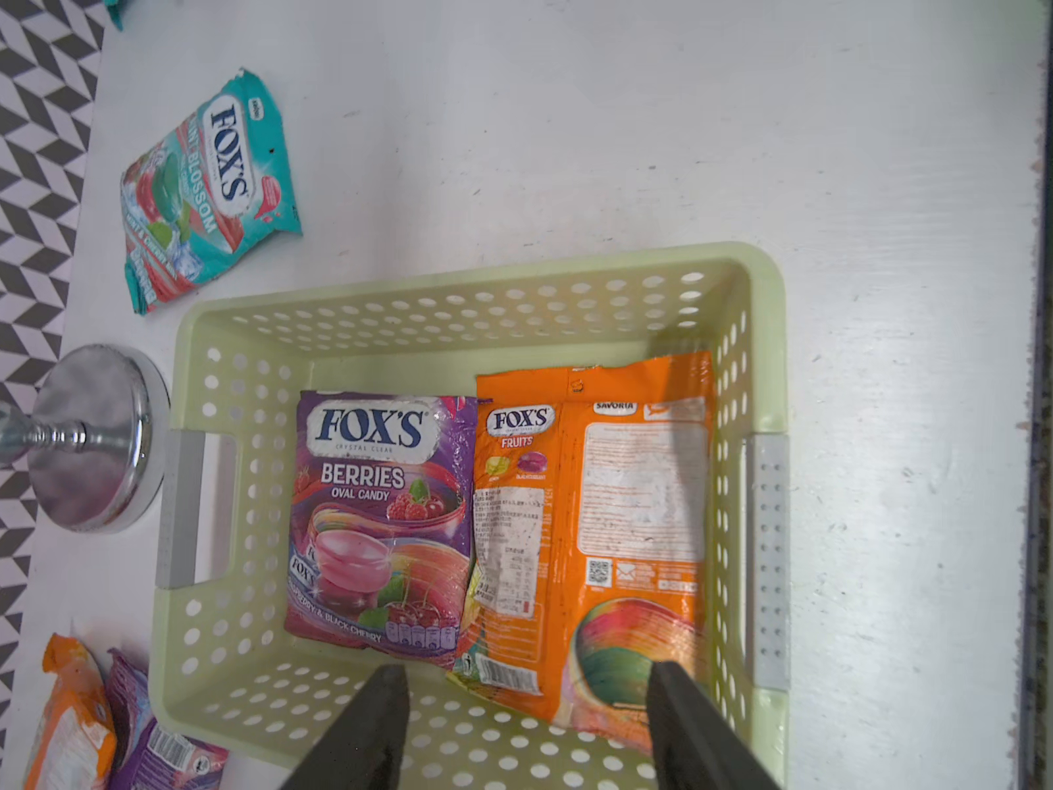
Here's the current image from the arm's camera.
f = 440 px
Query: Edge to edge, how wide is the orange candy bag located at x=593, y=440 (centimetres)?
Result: 11.3 centimetres
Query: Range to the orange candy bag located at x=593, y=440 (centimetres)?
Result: 22.8 centimetres
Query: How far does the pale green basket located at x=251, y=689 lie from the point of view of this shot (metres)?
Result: 0.249 metres
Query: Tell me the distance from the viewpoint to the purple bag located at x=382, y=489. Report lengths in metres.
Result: 0.256 metres
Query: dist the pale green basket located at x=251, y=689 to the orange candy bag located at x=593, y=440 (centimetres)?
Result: 23.3 centimetres
